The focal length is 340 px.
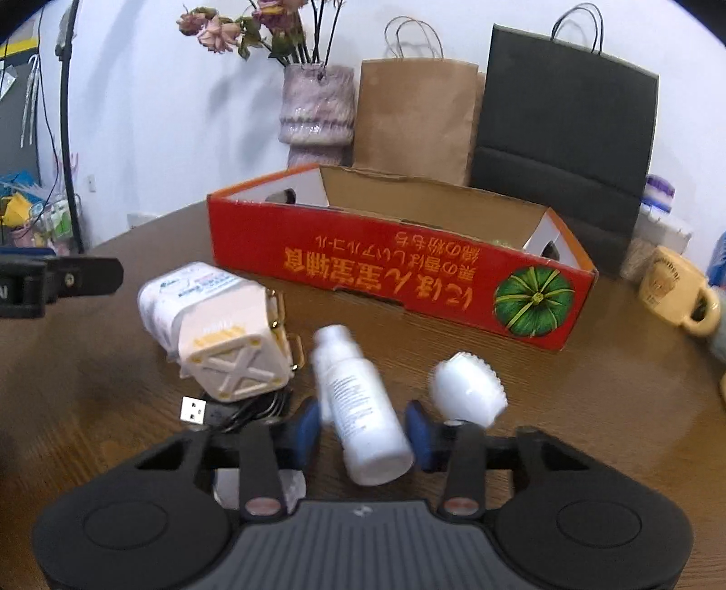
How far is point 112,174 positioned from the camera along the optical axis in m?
0.959

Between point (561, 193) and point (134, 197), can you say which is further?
point (134, 197)

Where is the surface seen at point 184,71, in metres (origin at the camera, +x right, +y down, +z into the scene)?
(-0.496, -0.706, 0.625)

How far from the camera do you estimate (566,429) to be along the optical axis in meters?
0.174

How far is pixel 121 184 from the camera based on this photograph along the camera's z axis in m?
0.961

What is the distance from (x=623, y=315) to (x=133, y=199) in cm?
141.2

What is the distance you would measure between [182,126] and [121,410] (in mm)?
916

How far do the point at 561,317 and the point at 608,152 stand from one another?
12.16 inches

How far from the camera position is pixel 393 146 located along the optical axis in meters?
0.495

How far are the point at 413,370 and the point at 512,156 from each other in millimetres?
361

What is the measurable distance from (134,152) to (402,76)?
0.974 meters

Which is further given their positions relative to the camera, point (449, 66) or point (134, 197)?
point (134, 197)

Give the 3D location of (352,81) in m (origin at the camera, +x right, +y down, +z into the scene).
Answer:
(-0.022, -0.427, 0.469)

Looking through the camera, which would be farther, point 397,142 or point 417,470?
point 397,142

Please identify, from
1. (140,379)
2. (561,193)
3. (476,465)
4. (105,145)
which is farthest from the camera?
(105,145)

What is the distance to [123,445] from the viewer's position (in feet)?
0.452

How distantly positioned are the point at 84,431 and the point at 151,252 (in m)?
0.266

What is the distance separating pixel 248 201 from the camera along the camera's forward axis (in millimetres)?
258

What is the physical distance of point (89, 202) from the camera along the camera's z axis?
114.3cm

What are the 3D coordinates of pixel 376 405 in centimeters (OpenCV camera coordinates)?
(0.5, 3.0, 13.1)

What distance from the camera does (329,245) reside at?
25.5 cm

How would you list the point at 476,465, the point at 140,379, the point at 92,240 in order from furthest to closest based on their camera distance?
the point at 92,240 > the point at 140,379 > the point at 476,465

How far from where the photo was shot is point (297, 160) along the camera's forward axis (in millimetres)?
532
